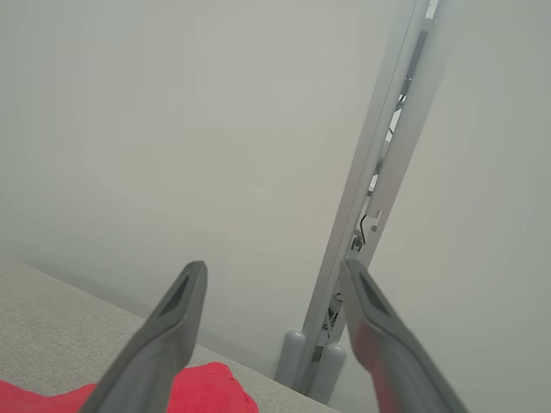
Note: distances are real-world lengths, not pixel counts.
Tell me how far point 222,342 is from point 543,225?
54.6 centimetres

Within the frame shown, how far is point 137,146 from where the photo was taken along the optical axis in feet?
1.920

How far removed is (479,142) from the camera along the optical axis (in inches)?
16.72

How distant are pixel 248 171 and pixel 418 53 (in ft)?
0.906

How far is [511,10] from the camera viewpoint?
0.388m

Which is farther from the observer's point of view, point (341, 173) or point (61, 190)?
point (61, 190)

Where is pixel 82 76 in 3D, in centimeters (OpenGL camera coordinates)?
(-33.8, 22.6, -58.9)

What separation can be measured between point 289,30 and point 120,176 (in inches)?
15.08

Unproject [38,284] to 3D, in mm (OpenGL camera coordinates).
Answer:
(-285, -93, -380)

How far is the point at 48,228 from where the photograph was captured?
0.709 m

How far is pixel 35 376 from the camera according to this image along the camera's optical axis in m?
0.252

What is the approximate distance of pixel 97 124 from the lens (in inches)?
23.75

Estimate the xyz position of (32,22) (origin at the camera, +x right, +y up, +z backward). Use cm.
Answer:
(-43.2, 32.7, -59.7)

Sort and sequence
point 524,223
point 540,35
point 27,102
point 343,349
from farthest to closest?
point 27,102 > point 343,349 > point 524,223 > point 540,35

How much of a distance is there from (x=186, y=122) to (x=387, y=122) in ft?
1.009

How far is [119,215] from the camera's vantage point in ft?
2.081

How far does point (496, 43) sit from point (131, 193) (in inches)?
23.14

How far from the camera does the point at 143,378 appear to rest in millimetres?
62

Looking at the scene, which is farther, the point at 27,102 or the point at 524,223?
the point at 27,102

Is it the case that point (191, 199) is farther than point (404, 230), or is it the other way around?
point (191, 199)

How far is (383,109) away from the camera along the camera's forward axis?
1.488 feet

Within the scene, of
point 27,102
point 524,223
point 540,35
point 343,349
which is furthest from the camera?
point 27,102

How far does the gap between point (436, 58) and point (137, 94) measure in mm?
448
